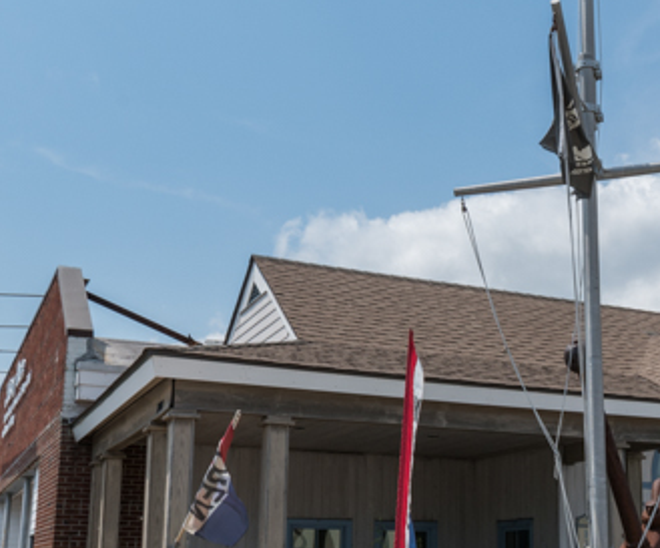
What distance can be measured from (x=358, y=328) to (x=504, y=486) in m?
3.09

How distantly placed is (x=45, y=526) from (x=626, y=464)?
7.59 metres

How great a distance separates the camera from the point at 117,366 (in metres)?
14.0

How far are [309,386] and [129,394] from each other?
1.96 metres

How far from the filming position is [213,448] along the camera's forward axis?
13.5m

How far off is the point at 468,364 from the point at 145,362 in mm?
3307

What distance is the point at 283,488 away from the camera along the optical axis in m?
9.26

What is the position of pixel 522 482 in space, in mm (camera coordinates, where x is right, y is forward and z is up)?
(2424, 13269, -2642)

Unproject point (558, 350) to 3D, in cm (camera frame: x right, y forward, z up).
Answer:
(296, 1366, -99)

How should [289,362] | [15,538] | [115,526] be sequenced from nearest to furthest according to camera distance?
1. [289,362]
2. [115,526]
3. [15,538]

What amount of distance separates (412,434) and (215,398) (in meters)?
3.36

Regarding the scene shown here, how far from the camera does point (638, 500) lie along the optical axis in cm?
1075

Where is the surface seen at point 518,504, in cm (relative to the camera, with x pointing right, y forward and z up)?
(239, 1337, -294)

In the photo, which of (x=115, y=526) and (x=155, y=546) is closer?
(x=155, y=546)

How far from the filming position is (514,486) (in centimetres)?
1349

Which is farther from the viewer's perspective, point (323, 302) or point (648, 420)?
point (323, 302)

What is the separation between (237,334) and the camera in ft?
51.8

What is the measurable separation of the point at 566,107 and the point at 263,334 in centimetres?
684

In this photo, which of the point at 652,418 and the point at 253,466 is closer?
the point at 652,418

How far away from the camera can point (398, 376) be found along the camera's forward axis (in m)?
9.72

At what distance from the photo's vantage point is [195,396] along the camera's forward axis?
9329 millimetres

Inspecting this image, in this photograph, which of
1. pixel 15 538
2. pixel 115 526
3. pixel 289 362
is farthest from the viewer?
pixel 15 538

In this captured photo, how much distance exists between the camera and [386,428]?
1110 cm
